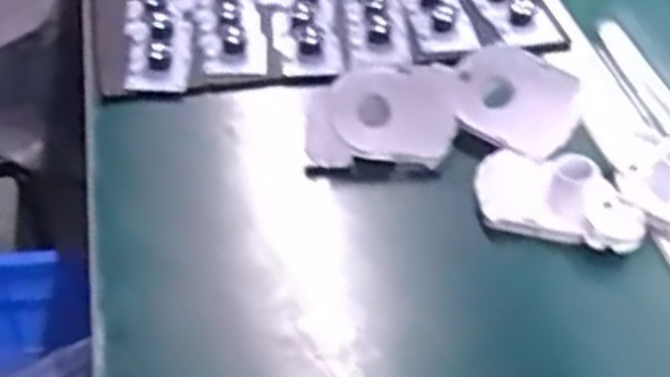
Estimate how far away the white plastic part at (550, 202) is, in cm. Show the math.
Endpoints: (473, 184), (645, 219)
True size ≈ 11.3 cm
Size in pixels = √((645 - 473)² + (219 - 184)²) = 176 px
Focal length ≈ 910 px
Distance = focal length · true size / size in pixels = 910 · 11.3 / 176 = 58.4 cm
